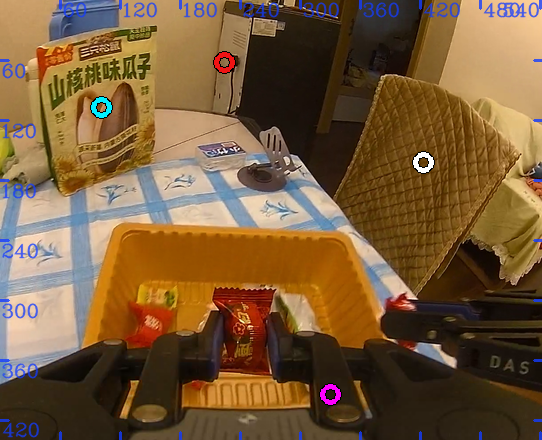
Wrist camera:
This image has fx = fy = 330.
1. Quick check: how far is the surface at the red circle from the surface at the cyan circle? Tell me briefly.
approx 72.8 centimeters
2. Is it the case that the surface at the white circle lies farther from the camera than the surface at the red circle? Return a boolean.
False
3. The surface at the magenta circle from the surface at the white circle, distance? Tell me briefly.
About 84.1 centimeters, straight-line.
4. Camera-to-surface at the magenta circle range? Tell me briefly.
About 6.6 centimeters from the camera.
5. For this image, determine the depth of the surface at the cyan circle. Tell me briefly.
That's 43.3 centimeters.
